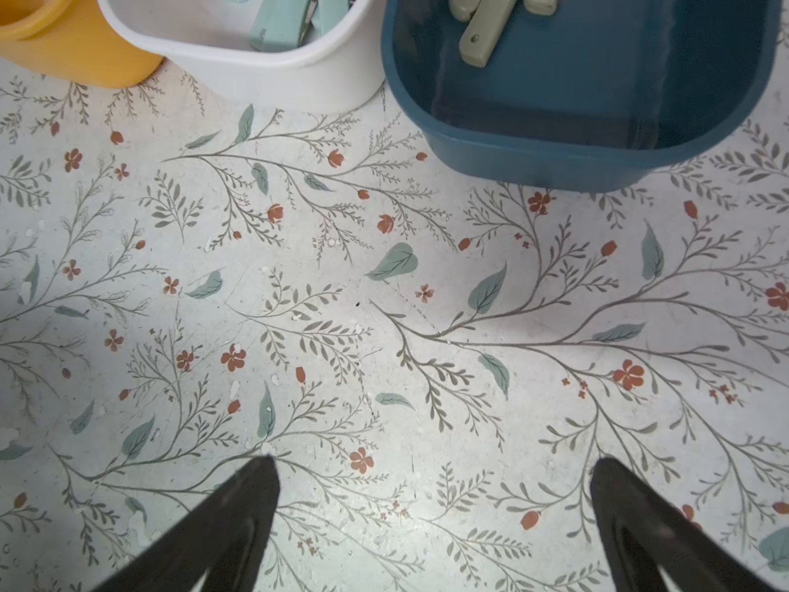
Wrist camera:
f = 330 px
### I want to touch the glossy blue box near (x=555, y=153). How should I move, in my own frame, in cm? Write numbers in words.
Five centimetres to the right, seven centimetres up, nine centimetres forward.

